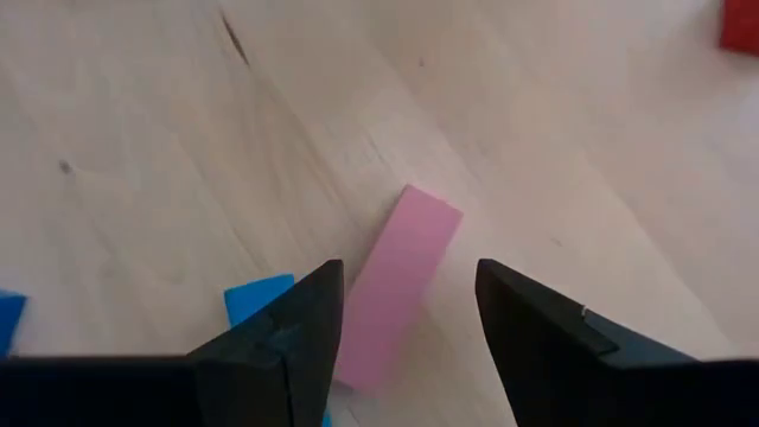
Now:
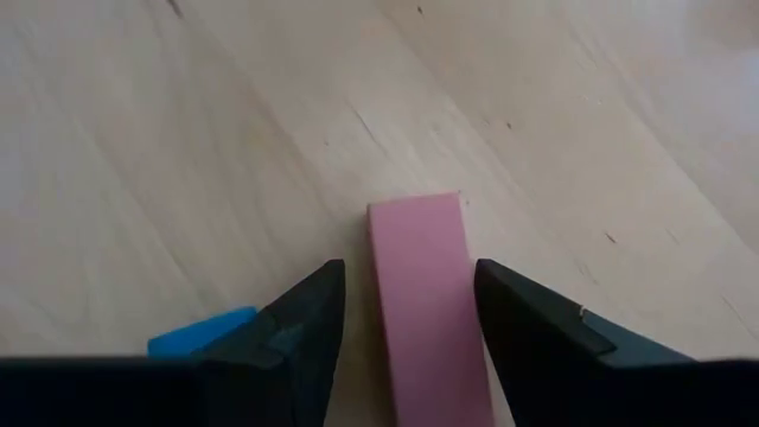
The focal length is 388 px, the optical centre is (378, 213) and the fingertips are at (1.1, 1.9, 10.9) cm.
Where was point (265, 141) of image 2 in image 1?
[303, 156]
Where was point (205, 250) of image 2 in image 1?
[260, 232]
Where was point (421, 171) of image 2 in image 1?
[416, 183]
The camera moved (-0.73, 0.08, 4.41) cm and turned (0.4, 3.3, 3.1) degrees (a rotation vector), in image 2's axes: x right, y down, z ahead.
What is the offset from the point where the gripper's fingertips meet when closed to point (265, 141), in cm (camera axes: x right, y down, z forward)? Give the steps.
Same point in image 1: (303, 156)
Lens distortion: small
Corrected for the turn = (303, 156) rotated by (-0.4, -3.3, -3.1) degrees = (277, 163)
Parallax in y = 163 - 141 = 22 px
Pixels from centre = 163 - 213 = -50 px
Depth = (focal length * move down - pixels from centre * move ahead) / parallax = (388 * 0.08 - (-50) * 4.41) / 22 = (31.04 - (-220.5)) / 22 = 251.54 / 22 = 11.4 cm
Right of the camera = (x - centre x) * depth / focal length = (265 - 378) * 11.4 / 388 = -3.3 cm
Down from the camera = (y - centre y) * depth / focal length = (141 - 213) * 11.4 / 388 = -2.1 cm
Offset = (right, down, depth) - fingertips = (-3.3, -2.1, 11.4) - (1.1, 1.9, 10.9) = (-4.4, -4.0, 0.5) cm
If I closed now, would that point be between the fingertips? no
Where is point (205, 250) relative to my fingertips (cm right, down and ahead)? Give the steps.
Same point in image 1: (260, 232)
Lens distortion: small
Corrected for the turn = (260, 232) rotated by (-0.4, -3.3, -3.1) degrees = (236, 242)
Parallax in x = 236 - 205 = 31 px
Pixels from centre = 236 - 378 = -142 px
Depth = (focal length * move right - pixels from centre * move ahead) / parallax = (388 * (-0.73) - (-142) * 4.41) / 31 = (-283.24 - (-626.22)) / 31 = 342.98 / 31 = 11.1 cm
Right of the camera = (x - centre x) * depth / focal length = (205 - 378) * 11.1 / 388 = -4.9 cm
Down from the camera = (y - centre y) * depth / focal length = (250 - 213) * 11.1 / 388 = 1.1 cm
Offset = (right, down, depth) - fingertips = (-4.9, 1.1, 11.1) - (1.1, 1.9, 10.9) = (-6.0, -0.8, 0.2) cm
If I closed now, would that point be between the fingertips? no
